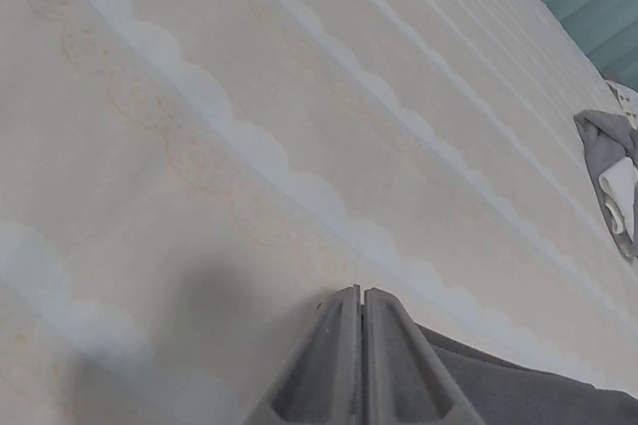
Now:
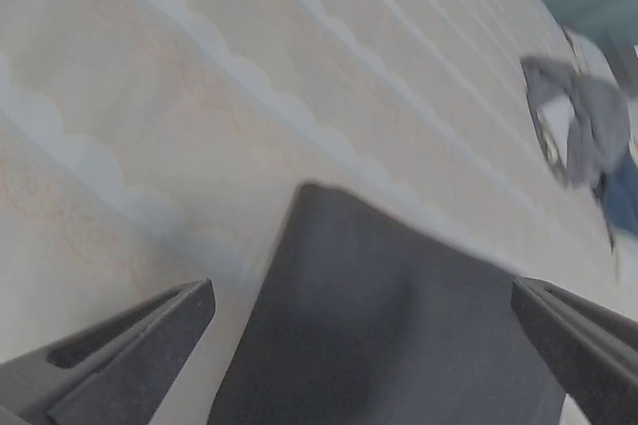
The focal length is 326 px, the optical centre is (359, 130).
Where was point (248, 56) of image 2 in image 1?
[259, 123]
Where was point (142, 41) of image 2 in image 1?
[116, 99]
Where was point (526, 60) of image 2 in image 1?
[580, 117]
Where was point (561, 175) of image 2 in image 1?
[626, 249]
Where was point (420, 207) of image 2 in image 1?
[480, 314]
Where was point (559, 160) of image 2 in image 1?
[625, 232]
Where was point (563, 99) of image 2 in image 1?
[625, 160]
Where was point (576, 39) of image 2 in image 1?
[621, 90]
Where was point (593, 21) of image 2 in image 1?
[634, 69]
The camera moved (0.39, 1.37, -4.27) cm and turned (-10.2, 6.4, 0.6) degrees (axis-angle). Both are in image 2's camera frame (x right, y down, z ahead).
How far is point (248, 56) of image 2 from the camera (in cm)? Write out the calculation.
Same point in image 1: (259, 123)
Lens distortion: small
Corrected for the turn = (259, 123) rotated by (10.2, -6.4, -0.6) degrees = (215, 64)
Shift in x = 215 - 248 = -33 px
Pixels from centre = 215 - 359 = -144 px
Depth = (focal length * move right - pixels from centre * move ahead) / shift = (326 * 0.39 - (-144) * (-4.27)) / (-33) = (127.14 - 614.88) / (-33) = -487.74 / (-33) = 14.8 cm
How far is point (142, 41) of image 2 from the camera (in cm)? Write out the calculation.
Same point in image 1: (116, 99)
Lens distortion: too large to triangulate
Depth: about 12.2 cm
